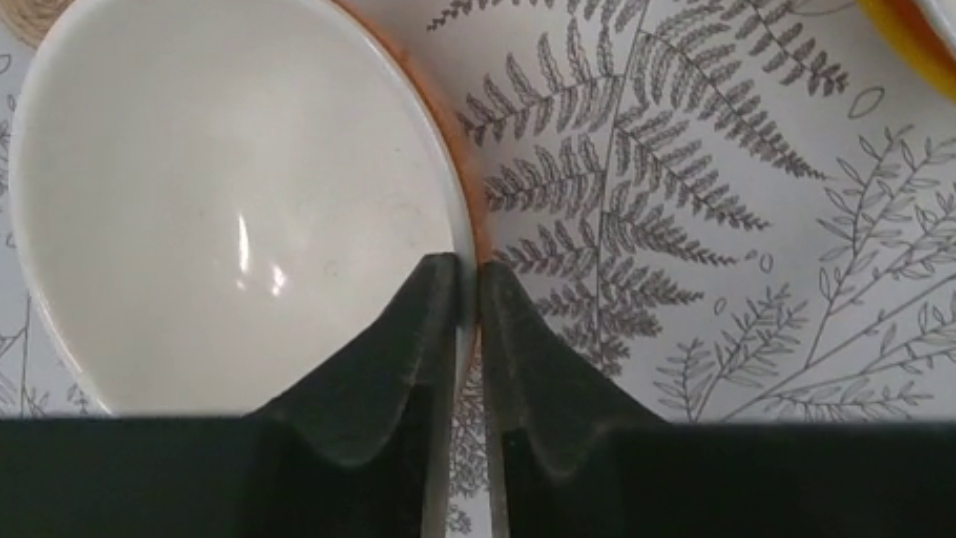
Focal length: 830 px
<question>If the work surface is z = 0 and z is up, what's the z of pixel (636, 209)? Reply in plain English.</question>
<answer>Its height is 0.0 cm.</answer>
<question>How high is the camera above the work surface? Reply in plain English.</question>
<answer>It's 19.8 cm up.</answer>
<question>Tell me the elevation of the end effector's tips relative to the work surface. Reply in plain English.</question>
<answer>The drop is 6.8 cm.</answer>
